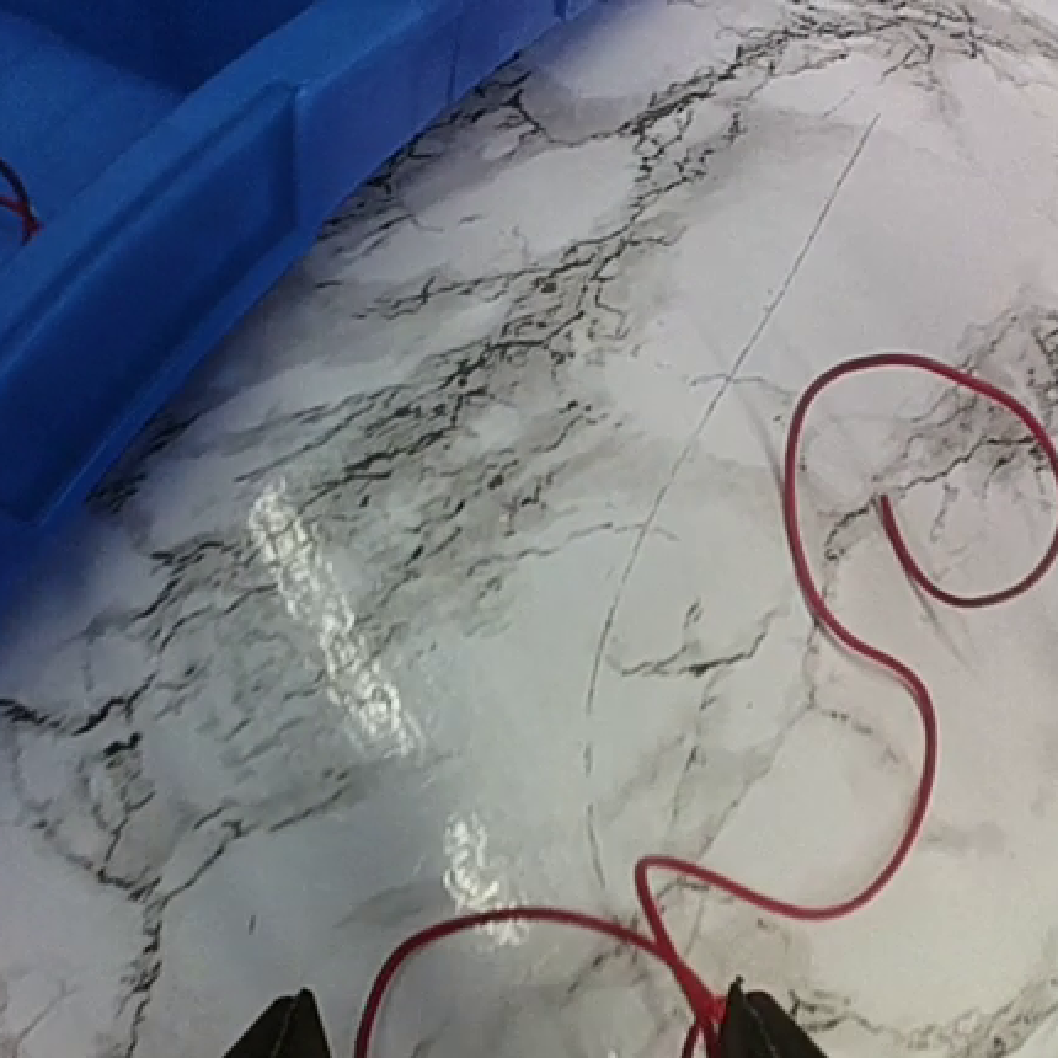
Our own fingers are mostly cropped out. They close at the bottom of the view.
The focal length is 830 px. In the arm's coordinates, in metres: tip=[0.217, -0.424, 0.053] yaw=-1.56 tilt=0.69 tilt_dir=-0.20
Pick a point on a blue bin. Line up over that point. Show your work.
Blue bin: at (185, 136)
Where the gripper would land: (486, 981)
Error right in the image ≈ -0.049 m
Error up in the image ≈ 0.115 m
Image right, in the arm's axes = (cos(yaw), sin(yaw)) = (cos(-1.56), sin(-1.56)) = (0.011, -1.000)
Image up, in the arm's axes = (-sin(yaw), cos(yaw)) = (1.000, 0.011)
Move = error right · image right + error up · image up = -0.049 · (0.011, -1.000) + 0.115 · (1.000, 0.011) = (0.114, 0.050) m
New position = tip + move = (0.217, -0.424) + (0.114, 0.050) = (0.331, -0.374) m
Length of the move = √(0.114² + 0.050²) = 0.124 m
Lined up before moving (within 0.02 m)? 0.124 ≥ 0.02, so no
